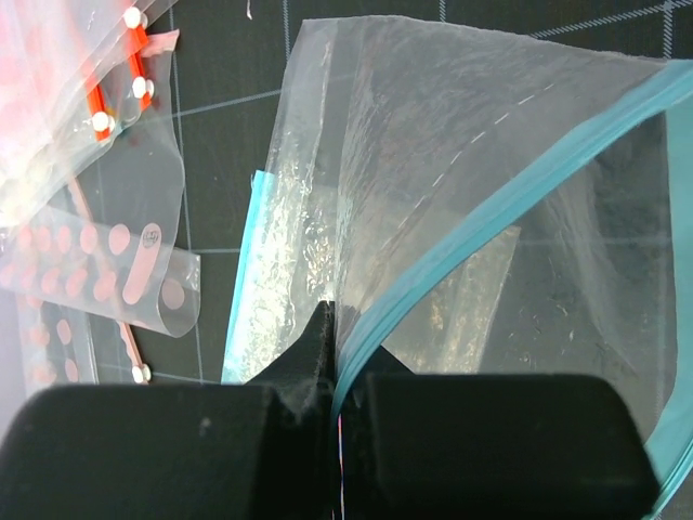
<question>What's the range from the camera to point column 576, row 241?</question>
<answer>Somewhere near 8.7 in.</answer>
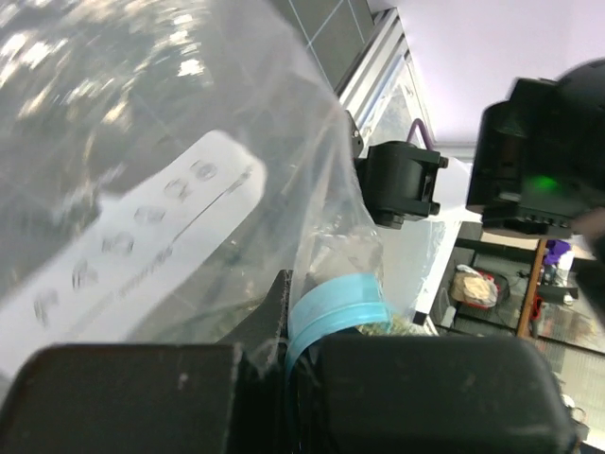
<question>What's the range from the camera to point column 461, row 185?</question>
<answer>Somewhere near 14.3 in.</answer>
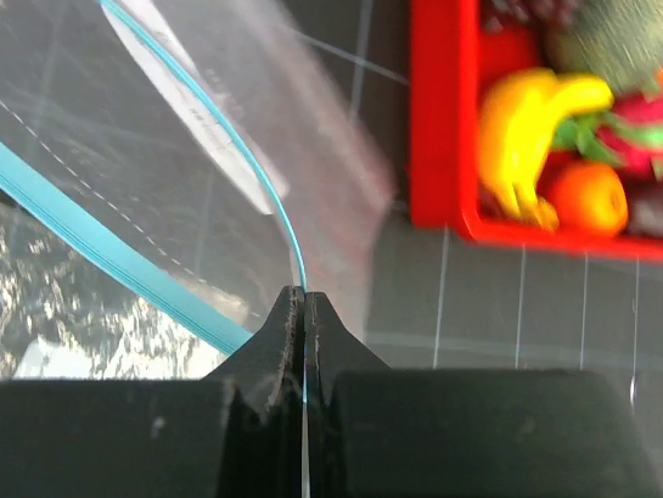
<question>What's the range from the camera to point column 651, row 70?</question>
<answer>Somewhere near 17.0 in.</answer>
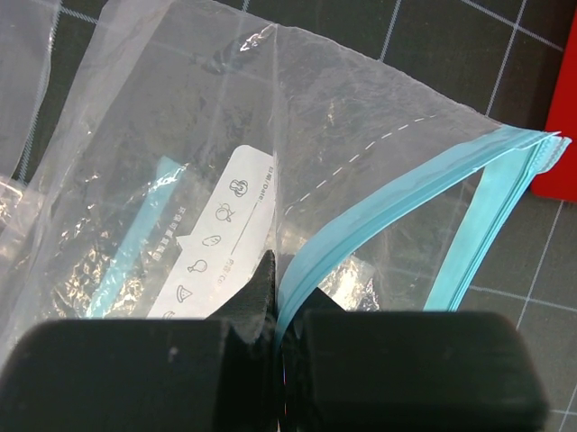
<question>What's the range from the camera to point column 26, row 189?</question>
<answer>Somewhere near 8.5 in.</answer>
